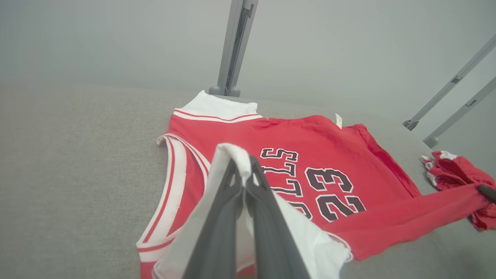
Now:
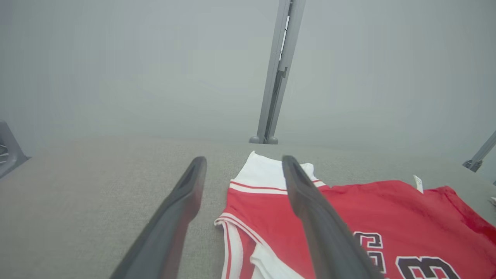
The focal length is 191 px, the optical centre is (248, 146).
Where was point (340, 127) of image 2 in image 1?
[302, 82]
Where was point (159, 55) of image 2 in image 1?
out of view
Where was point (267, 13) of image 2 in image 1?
out of view
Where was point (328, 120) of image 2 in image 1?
[292, 73]
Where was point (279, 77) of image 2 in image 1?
[244, 16]
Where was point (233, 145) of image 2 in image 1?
[188, 97]
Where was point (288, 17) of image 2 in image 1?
out of view
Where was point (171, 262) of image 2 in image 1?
on the gripper
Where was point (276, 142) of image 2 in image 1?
[238, 93]
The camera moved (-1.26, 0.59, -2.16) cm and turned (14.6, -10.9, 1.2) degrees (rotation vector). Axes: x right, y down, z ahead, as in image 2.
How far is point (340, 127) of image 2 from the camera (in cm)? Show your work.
Same point in image 1: (302, 82)
Lens distortion: small
Without the rotation = (302, 82) rotated by (-14.6, 10.9, -1.2) degrees = (339, 129)
Parallax in y = 129 - 127 = 2 px, too small to triangulate
Depth by eye ≈ 75.3 cm
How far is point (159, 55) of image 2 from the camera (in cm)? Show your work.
Same point in image 1: out of view, so can't triangulate
Depth by eye ≈ 58.3 cm
